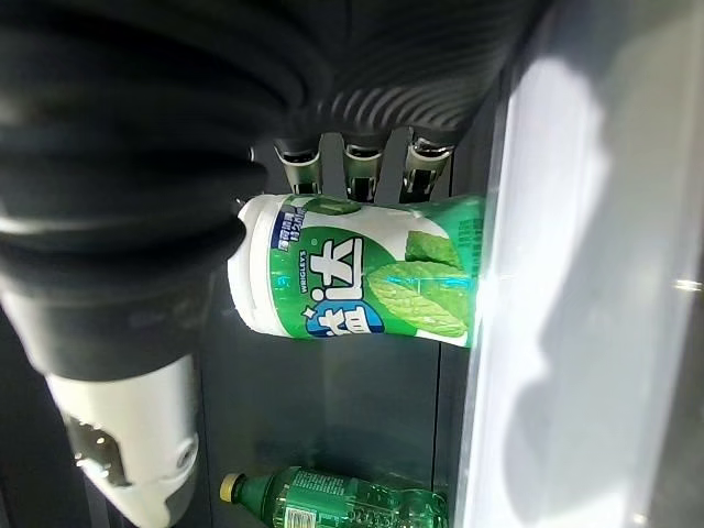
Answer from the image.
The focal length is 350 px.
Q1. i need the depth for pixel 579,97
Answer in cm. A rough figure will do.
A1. 8

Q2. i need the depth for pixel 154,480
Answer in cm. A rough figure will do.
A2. 7

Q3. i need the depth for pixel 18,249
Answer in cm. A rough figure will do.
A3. 5

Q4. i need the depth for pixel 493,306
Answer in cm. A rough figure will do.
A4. 10

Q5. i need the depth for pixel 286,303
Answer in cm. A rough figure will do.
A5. 11

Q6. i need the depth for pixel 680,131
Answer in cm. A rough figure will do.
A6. 7

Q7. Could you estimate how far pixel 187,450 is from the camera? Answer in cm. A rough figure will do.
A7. 7

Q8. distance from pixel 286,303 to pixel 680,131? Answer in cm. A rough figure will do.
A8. 10

